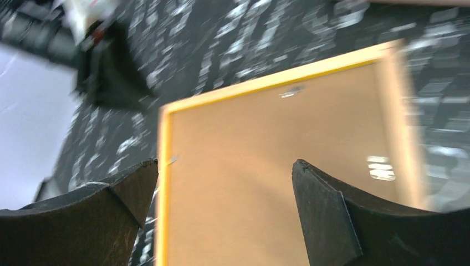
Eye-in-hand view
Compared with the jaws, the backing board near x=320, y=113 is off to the right.
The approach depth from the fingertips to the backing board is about 11cm.
